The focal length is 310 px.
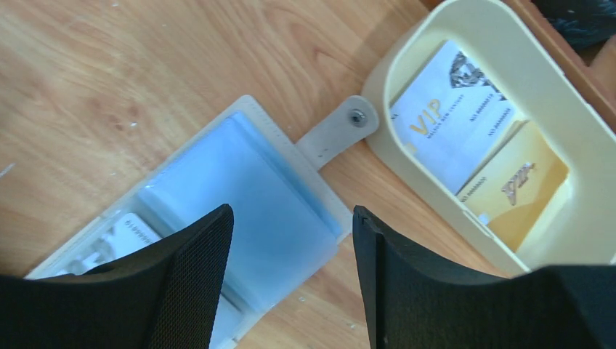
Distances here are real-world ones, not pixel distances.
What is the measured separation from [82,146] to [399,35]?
197 mm

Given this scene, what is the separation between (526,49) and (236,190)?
7.22 inches

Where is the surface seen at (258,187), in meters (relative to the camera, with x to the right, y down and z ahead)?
(-0.025, 0.008, 0.173)

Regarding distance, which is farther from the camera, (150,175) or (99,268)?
(150,175)

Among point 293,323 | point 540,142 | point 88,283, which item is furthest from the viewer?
point 540,142

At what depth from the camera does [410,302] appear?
0.068 m

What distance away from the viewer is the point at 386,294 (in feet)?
0.282

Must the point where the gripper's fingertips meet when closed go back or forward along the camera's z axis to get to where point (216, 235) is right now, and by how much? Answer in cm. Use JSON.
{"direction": "back", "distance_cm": 3.1}

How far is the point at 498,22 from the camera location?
17.3 cm

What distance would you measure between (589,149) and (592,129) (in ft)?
0.061

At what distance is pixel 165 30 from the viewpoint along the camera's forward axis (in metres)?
0.169

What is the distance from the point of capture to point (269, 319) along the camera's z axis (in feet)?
0.620

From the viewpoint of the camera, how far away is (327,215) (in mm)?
189

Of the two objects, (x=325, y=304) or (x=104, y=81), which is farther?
(x=325, y=304)

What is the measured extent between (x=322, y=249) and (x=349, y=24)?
0.455 feet

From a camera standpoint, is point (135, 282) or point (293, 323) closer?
point (135, 282)

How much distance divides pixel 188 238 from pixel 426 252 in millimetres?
73

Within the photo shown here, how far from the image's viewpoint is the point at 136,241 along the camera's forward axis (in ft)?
0.526

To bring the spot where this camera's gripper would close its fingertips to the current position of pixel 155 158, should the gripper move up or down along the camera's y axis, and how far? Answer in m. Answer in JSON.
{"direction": "up", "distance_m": 0.027}

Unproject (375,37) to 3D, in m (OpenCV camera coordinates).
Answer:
(0.045, -0.086, 0.197)

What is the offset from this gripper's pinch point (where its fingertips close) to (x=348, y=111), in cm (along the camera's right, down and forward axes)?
(2.9, -5.2, 1.6)

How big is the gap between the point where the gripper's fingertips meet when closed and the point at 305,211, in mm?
32

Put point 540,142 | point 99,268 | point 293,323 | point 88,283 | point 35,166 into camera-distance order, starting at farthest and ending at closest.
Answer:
point 540,142 > point 293,323 > point 35,166 > point 99,268 > point 88,283

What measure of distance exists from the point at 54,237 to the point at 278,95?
142 mm

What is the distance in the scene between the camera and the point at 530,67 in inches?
7.29

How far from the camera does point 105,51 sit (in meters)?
0.163

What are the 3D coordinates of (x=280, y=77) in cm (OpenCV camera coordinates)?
(-1.5, -5.6, 18.5)
